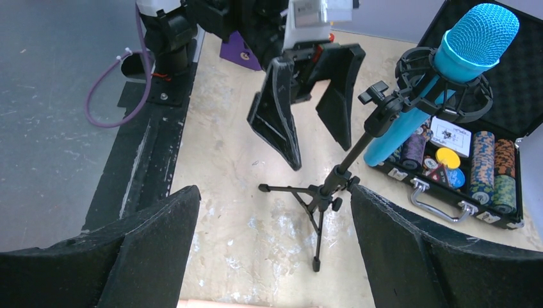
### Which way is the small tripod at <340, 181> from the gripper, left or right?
Right.

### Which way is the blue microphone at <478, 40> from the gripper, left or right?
Right.

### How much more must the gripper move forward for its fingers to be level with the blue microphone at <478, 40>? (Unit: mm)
Close to 136 millimeters.

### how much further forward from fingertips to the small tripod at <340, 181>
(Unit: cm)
13.6 centimeters more.

